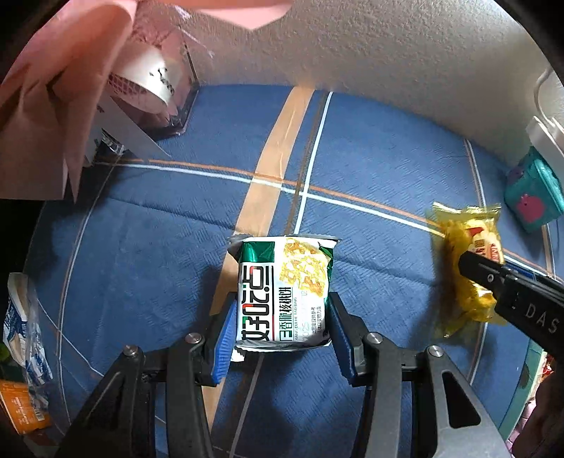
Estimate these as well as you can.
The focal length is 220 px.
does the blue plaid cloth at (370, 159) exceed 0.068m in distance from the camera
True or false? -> true
